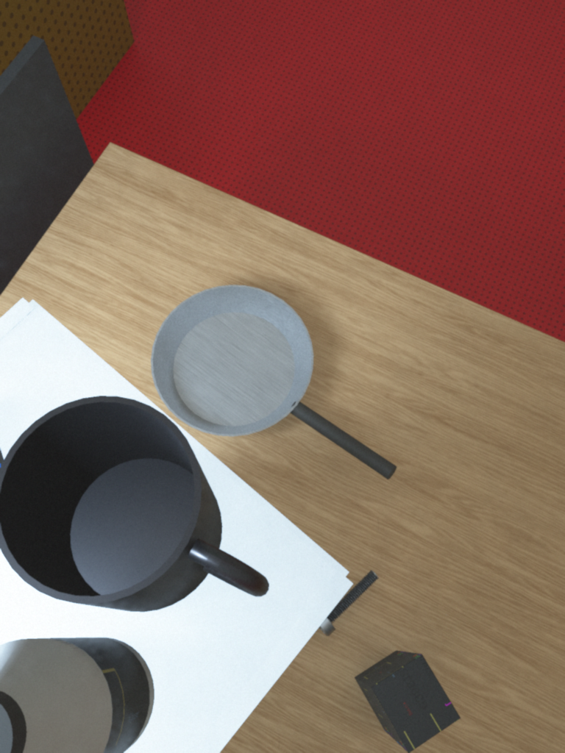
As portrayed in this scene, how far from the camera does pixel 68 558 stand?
39.2 centimetres

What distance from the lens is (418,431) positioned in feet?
3.465

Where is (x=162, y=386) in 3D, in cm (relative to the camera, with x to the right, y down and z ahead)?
(-17.6, 1.5, 104.6)

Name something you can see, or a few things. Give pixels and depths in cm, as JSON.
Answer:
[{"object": "bolt", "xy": [347, 602], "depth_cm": 95.3}, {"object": "box", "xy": [407, 698], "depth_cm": 75.9}]

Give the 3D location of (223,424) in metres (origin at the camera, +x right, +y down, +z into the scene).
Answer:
(-0.088, 0.072, 1.055)

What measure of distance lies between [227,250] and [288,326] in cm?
17.7

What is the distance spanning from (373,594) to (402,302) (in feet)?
1.472

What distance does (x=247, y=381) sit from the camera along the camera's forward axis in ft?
3.539

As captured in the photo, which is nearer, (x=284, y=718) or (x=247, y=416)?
(x=284, y=718)

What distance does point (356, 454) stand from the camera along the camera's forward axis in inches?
38.62

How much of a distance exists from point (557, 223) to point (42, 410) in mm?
1809

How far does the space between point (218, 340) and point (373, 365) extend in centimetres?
24.2

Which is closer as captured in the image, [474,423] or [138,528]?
[138,528]

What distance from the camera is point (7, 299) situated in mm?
1130

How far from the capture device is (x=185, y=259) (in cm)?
115.5

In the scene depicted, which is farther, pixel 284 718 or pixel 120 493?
pixel 284 718

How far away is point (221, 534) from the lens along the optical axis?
406 millimetres

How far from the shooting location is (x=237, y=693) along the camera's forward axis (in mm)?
383
